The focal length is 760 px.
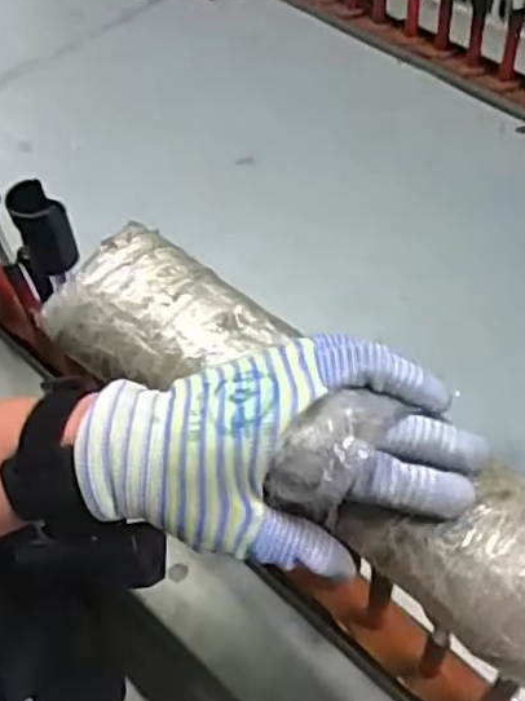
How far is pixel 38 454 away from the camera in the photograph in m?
0.33

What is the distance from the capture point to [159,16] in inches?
47.71

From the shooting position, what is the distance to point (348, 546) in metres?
0.33

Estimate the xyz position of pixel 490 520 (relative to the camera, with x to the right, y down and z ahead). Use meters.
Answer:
(0.094, 0.070, 0.306)

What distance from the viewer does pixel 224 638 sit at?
2.058ft

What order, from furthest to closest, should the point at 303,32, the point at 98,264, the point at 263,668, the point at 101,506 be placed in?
the point at 303,32
the point at 263,668
the point at 98,264
the point at 101,506

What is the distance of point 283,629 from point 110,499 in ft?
1.19

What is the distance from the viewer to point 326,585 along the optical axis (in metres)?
0.63

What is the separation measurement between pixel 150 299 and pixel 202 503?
158 millimetres

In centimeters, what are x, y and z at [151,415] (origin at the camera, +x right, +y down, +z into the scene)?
(-4.7, 2.9, 32.5)

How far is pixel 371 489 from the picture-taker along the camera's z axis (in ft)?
0.99

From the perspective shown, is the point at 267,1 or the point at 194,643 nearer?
the point at 194,643

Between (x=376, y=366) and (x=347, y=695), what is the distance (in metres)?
0.38

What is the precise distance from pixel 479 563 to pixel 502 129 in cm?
85.6

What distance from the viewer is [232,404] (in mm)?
315

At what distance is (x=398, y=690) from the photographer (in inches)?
22.89

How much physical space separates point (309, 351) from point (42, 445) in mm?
126

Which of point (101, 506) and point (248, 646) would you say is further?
point (248, 646)

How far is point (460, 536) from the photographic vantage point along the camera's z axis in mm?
304

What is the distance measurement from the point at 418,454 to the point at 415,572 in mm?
49

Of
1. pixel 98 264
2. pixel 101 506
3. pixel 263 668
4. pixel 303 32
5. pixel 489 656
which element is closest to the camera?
pixel 489 656

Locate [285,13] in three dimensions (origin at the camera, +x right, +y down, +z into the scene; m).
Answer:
(0.035, -0.504, 1.239)

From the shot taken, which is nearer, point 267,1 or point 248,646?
point 248,646
